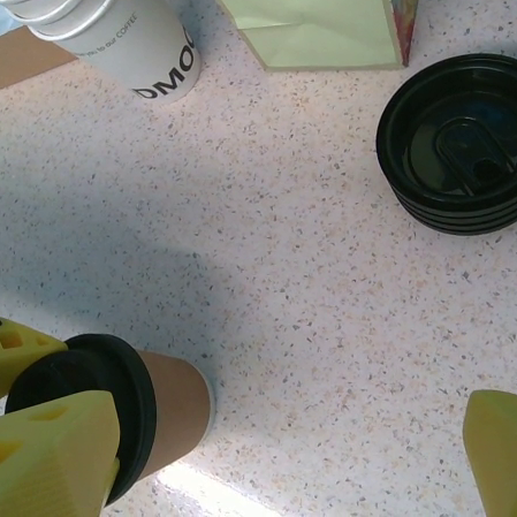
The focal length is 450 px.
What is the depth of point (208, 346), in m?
0.32
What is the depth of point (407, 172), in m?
0.25
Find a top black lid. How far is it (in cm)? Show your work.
Location: (469, 139)
Edge pixels: (454, 216), (485, 55)
Apparent span = √((485 − 454)² + (216 − 55)²) = 164 px
Actual span ≈ 8.8 cm
Distance = focal length × actual span / apparent span = 450 × 8.8 / 164 = 24.1 cm
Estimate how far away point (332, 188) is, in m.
0.31
